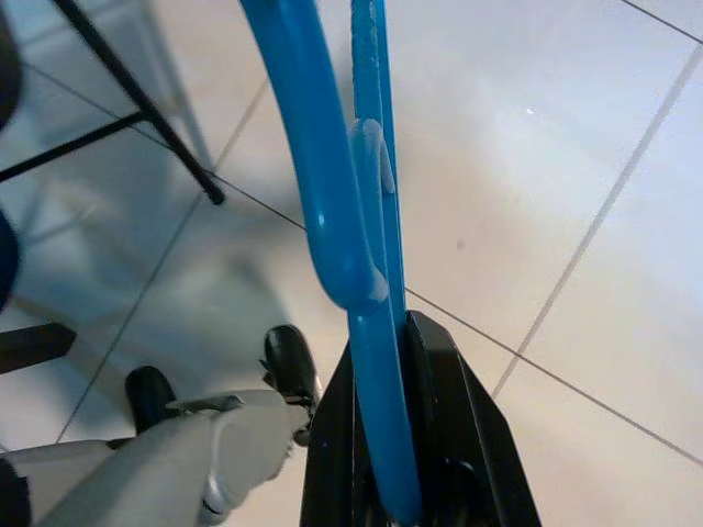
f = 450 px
(1) Find the real distance, not the image one, between point (545, 110) and point (534, 509). (Unit: m) Tell me briefly.
Solution: Estimated: 0.732 meters.
(2) What's the depth of point (534, 509) in this frame in m? Answer in a sentence.
Solution: It's about 0.061 meters away.
(3) Compare the depth of point (559, 167) and point (371, 60); which is closer to the camera? Answer in a sentence.
Solution: The nearer one is point (371, 60).
(4) Camera-to-point (231, 177) range in m? Tell me briefly.
Solution: About 0.683 meters.
